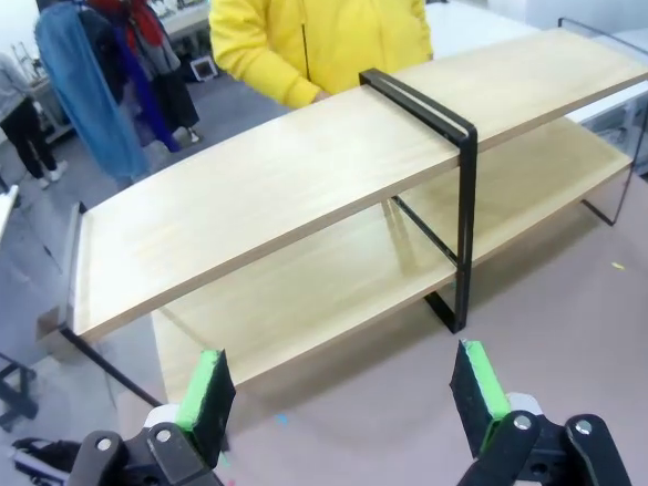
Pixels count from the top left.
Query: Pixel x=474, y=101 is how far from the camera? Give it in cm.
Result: about 41.3 centimeters
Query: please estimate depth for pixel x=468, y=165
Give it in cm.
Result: about 36.5 centimeters
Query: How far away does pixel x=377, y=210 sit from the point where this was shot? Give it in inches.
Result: about 23.3 inches
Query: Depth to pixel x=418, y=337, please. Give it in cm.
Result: about 60.9 centimeters
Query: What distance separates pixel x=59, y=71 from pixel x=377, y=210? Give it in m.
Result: about 2.285 meters
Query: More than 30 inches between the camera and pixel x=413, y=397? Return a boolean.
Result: false
